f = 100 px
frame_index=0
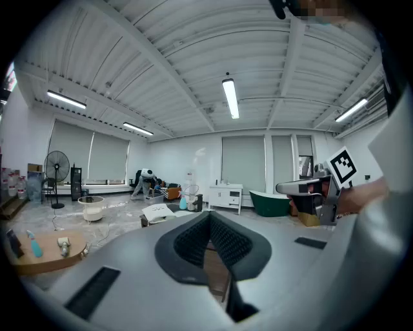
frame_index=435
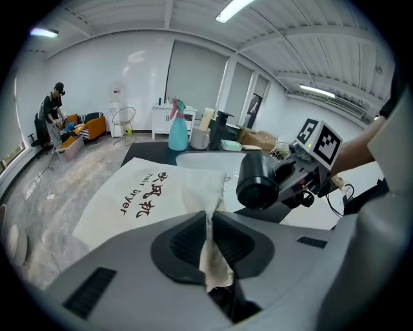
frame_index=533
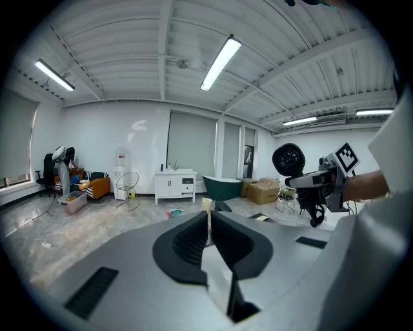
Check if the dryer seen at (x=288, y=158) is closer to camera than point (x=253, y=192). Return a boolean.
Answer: true
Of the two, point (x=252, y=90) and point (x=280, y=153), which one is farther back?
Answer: Point (x=252, y=90) is further.
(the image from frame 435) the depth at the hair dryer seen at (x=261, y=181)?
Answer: The camera is 0.4 feet from the hair dryer seen at (x=261, y=181).
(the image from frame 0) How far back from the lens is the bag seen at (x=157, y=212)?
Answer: 2.3 feet, roughly.
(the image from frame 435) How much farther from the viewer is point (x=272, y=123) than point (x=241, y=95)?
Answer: 2.7 feet more distance.
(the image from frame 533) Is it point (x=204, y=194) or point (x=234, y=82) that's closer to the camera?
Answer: That's point (x=234, y=82).
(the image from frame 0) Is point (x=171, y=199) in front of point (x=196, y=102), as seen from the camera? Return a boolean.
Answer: false
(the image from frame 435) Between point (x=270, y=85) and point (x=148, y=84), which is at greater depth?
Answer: Point (x=270, y=85) is deeper.
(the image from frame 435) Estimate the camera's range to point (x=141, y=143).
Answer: Looks like 1.2 feet.
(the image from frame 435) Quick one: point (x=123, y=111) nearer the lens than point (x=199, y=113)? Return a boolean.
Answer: true
